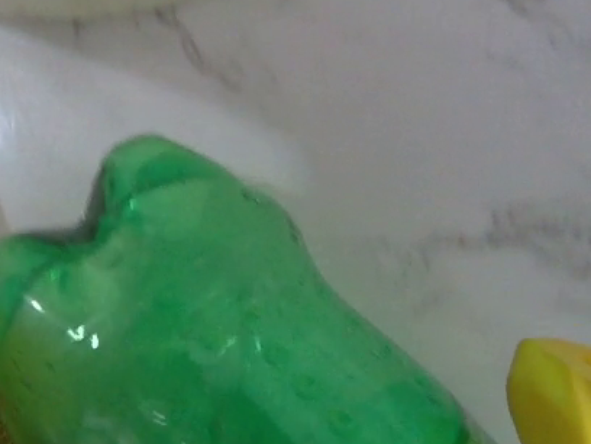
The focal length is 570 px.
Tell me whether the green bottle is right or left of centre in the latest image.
Left
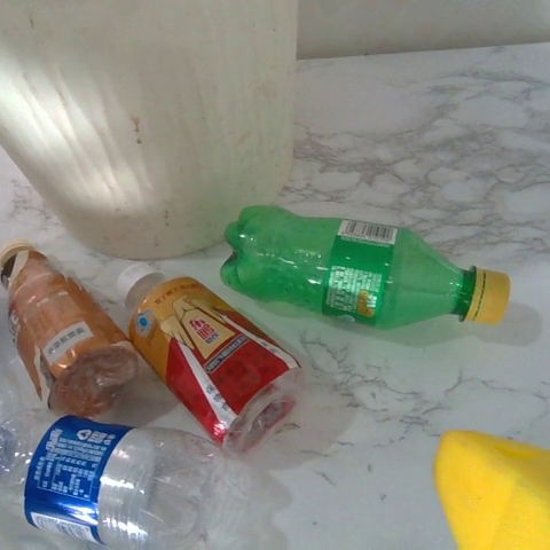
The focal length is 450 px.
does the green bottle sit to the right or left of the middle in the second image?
Right
